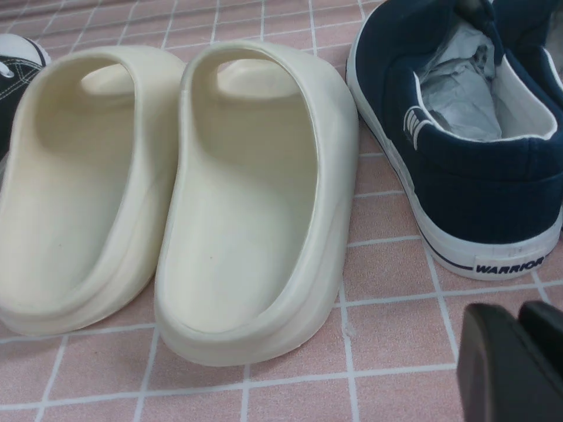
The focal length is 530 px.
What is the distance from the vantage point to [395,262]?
298 mm

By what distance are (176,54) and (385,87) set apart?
0.26m

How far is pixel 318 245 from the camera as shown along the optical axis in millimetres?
262

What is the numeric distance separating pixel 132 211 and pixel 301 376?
0.13 meters

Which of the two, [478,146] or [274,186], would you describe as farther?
[274,186]

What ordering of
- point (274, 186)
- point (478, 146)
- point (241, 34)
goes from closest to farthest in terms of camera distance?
point (478, 146)
point (274, 186)
point (241, 34)

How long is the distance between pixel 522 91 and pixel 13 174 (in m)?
0.30

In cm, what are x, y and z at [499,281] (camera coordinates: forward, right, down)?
(28.0, 11.5, 3.7)

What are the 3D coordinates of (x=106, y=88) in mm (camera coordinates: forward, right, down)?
(377, -123, -86)

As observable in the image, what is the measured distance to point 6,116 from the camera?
1.310ft

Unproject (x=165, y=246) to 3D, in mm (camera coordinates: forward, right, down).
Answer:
(284, -62, 19)

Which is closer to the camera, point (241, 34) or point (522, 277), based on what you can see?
point (522, 277)

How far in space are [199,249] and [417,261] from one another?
0.400 feet

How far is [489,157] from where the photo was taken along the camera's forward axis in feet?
0.78

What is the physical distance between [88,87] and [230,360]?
223mm

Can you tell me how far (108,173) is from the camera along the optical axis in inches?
13.89

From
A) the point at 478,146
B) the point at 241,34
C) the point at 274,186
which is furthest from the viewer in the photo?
the point at 241,34

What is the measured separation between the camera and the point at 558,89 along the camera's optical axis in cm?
26.9

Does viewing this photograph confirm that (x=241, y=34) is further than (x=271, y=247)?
Yes

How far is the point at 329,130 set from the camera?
305 mm

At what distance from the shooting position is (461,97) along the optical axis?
344 millimetres

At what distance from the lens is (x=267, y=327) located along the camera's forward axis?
0.25 metres

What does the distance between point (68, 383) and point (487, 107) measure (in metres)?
0.29
